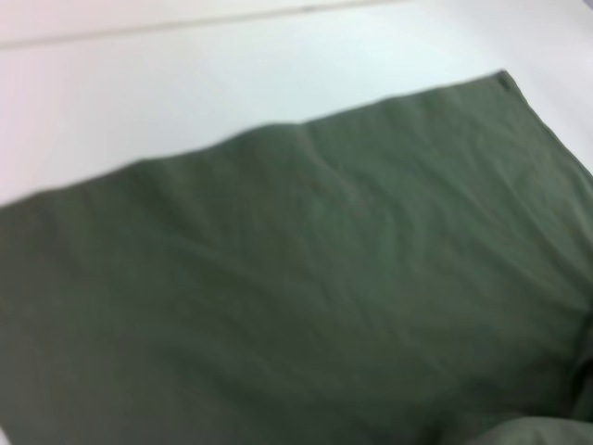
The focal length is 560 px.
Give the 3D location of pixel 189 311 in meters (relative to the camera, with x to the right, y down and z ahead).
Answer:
(-0.053, 0.045, 0.298)

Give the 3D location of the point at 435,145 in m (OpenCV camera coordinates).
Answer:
(0.118, -0.066, 0.462)

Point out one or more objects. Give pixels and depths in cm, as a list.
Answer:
- flat cloth [297, 278]: 34.0 cm

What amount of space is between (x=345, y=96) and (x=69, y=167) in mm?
228

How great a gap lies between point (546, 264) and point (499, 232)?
0.135 ft

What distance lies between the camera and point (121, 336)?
0.898 ft

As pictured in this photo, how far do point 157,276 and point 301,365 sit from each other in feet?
0.300

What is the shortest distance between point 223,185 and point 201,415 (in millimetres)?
145

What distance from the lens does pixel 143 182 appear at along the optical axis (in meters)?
0.334

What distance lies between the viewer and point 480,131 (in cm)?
49.0

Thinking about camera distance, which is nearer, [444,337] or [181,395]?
[181,395]

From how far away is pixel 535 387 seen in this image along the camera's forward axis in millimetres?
356

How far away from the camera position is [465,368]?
1.129 feet

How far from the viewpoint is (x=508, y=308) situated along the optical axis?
0.381 metres

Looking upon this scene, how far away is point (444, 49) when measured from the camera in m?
0.560

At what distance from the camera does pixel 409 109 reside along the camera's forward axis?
0.478 metres

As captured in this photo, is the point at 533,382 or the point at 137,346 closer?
the point at 137,346

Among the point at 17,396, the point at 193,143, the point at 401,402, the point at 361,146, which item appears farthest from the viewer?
the point at 361,146
